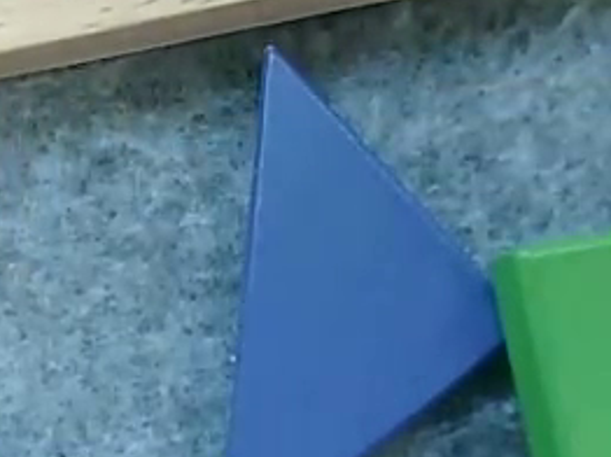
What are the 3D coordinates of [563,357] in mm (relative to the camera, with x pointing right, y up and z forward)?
(27, -14, 117)

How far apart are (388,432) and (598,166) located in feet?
0.14

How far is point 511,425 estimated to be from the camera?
13.3cm

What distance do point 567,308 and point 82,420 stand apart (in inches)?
2.42

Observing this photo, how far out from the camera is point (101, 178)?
142 mm

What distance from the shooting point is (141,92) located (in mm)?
145

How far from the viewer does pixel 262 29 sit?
14.6cm

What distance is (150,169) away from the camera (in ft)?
0.47

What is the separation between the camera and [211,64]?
145 mm

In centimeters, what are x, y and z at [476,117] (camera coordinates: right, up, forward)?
(2.1, 1.4, 14.2)

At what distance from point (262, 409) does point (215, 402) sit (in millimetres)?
12

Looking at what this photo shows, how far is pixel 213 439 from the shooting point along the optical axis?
135 millimetres

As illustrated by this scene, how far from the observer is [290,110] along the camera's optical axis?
0.13 m

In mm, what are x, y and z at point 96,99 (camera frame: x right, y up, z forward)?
(-29, 18, 145)

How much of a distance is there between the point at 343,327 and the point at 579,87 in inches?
1.73

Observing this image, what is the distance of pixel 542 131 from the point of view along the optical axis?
5.57 inches

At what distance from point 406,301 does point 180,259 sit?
0.102 feet

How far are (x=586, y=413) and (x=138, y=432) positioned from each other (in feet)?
0.18

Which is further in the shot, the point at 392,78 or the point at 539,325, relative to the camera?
the point at 392,78

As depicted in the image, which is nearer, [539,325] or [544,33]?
[539,325]
